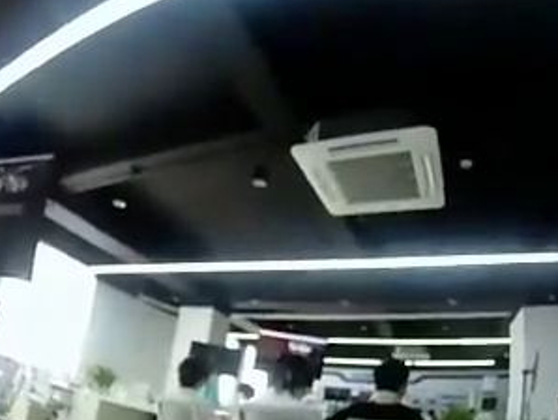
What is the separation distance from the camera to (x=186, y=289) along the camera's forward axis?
20.105ft

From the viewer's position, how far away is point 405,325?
591.3 cm

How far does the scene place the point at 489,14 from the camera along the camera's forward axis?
1792mm

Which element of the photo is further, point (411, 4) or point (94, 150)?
point (94, 150)

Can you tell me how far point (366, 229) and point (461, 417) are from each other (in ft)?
6.607

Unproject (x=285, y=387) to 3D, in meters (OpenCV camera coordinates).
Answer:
(0.048, 0.776, 1.641)

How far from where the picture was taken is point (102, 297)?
5550mm

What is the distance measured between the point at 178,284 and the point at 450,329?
14.348ft

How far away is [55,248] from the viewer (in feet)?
16.394

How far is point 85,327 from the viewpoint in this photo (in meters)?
5.138

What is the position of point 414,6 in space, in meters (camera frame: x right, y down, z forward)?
(0.779, -1.122, 1.897)

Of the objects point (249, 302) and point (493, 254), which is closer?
point (493, 254)

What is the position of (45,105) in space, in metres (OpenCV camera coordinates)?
(-1.957, -0.973, 2.943)

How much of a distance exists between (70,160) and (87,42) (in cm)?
162.2

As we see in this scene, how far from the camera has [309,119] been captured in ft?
9.282

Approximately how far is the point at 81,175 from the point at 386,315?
4.689 meters

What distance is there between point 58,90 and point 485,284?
5.190m

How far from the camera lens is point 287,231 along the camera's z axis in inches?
168.17

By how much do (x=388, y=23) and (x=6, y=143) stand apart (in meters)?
3.690

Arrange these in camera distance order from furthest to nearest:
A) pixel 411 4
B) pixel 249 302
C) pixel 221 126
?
pixel 249 302, pixel 221 126, pixel 411 4

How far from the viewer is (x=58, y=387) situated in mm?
3774

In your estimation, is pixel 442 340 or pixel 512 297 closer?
pixel 512 297

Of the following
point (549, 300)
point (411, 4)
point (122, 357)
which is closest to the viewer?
point (411, 4)
